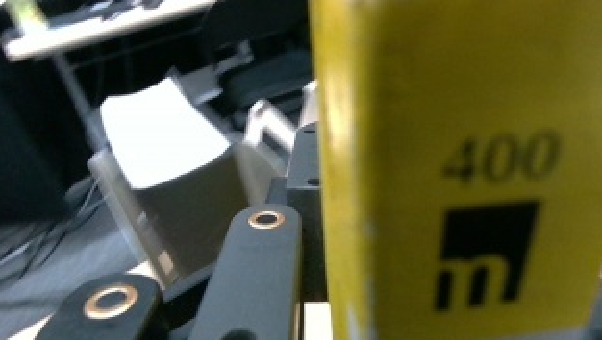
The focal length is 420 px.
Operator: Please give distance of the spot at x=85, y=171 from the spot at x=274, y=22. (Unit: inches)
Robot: About 45.8 in.
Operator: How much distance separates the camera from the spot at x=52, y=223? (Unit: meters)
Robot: Roughly 1.802 m.
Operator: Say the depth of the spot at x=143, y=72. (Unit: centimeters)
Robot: Its depth is about 196.7 cm.
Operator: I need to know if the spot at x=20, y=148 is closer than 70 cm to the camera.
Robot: no
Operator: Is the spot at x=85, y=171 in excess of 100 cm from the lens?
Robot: yes
